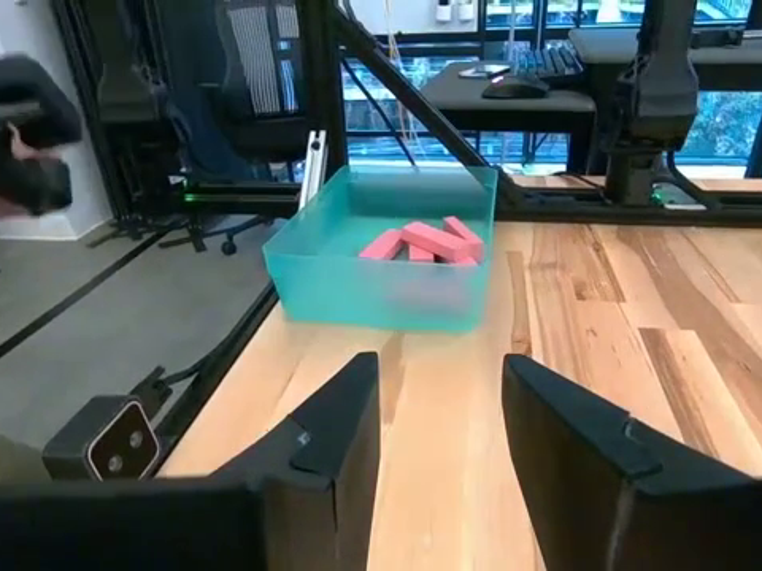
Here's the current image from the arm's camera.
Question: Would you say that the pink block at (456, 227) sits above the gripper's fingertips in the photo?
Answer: Yes.

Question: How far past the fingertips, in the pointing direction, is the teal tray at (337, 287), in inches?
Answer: Around 11.6 inches.

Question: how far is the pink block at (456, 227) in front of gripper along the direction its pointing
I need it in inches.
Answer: Around 17.1 inches.

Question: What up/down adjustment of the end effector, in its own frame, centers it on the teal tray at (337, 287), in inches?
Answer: Down by 3.7 inches.

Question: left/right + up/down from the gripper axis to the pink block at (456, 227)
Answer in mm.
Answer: Right by 42 millimeters; down by 78 millimeters.

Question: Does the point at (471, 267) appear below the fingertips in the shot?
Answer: No.

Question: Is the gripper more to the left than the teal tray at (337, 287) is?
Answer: No.

